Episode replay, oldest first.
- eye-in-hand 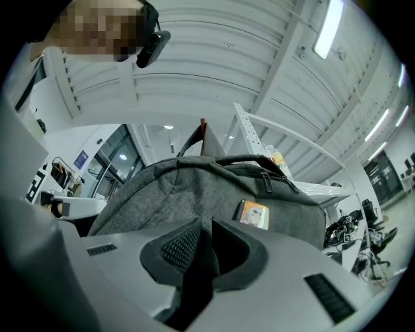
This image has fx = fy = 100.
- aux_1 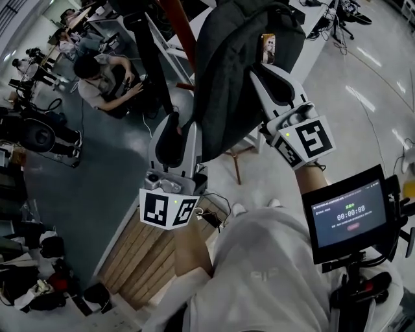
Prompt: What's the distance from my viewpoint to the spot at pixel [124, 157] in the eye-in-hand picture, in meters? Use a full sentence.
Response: The distance between the lens and the spot at pixel [124, 157] in the eye-in-hand picture is 3.68 m.

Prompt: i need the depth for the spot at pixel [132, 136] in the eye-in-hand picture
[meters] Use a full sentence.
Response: The scene depth at the spot at pixel [132, 136] in the eye-in-hand picture is 3.55 m.

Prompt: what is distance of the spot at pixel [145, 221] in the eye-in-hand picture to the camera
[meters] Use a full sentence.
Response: From the lens, the spot at pixel [145, 221] in the eye-in-hand picture is about 0.10 m away.

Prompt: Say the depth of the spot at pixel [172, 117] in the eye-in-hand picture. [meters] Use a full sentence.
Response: The range from the camera to the spot at pixel [172, 117] in the eye-in-hand picture is 1.25 m.

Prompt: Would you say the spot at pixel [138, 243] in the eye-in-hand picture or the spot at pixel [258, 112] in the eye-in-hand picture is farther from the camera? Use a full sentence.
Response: Of the spot at pixel [138, 243] in the eye-in-hand picture and the spot at pixel [258, 112] in the eye-in-hand picture, the one sitting further away is the spot at pixel [258, 112] in the eye-in-hand picture.

